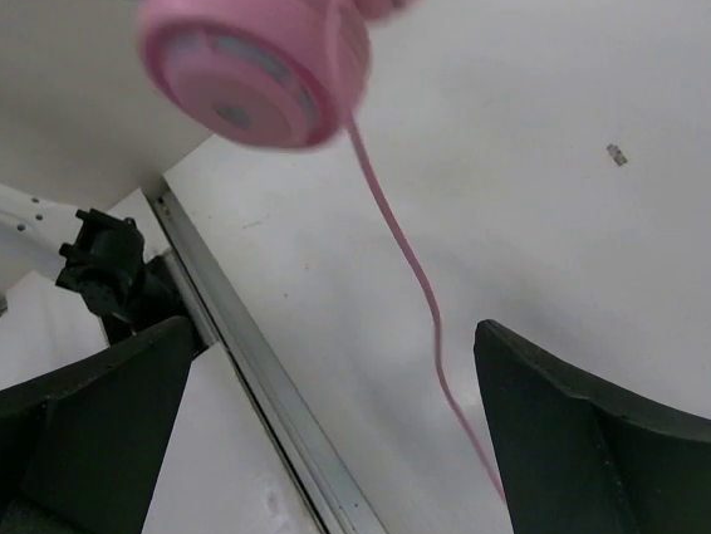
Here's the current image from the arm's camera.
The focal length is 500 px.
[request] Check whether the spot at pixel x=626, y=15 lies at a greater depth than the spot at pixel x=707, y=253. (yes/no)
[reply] Yes.
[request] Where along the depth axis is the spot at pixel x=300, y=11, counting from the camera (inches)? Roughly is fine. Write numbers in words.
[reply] Seven inches.
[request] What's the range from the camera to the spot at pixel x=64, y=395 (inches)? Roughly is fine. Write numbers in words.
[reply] Three inches.
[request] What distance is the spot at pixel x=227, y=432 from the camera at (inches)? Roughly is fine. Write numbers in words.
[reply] Eighteen inches.
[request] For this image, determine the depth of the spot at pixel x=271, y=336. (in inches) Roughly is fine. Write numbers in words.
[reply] Twenty inches.
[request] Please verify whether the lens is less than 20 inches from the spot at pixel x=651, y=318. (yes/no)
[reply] Yes.
